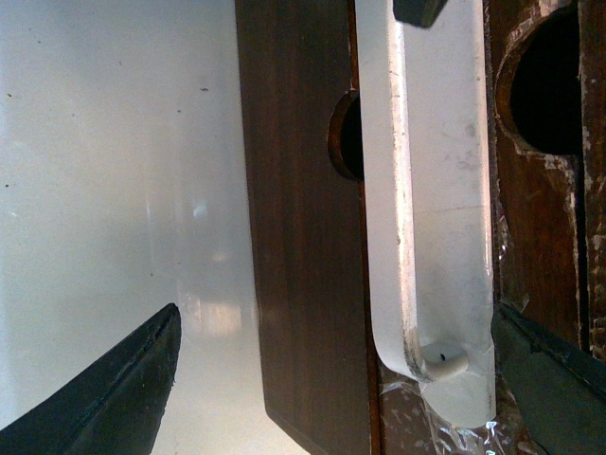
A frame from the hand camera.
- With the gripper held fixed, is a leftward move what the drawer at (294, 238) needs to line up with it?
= no
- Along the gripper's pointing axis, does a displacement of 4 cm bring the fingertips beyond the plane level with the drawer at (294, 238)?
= no
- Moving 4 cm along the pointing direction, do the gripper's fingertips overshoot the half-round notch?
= no
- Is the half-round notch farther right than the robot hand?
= yes
